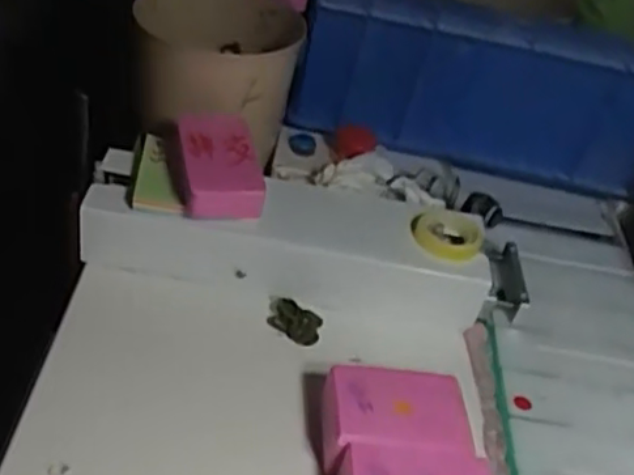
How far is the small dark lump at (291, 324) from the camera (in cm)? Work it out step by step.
Endpoints: (269, 307), (319, 337)
Physical span ≈ 3.6 cm
Span in the image = √((319 − 269)² + (337 − 307)²) = 58 px
Focal length ≈ 790 px
Distance = focal length × physical span ÷ span in the image = 790 × 3.6 ÷ 58 = 49.0 cm
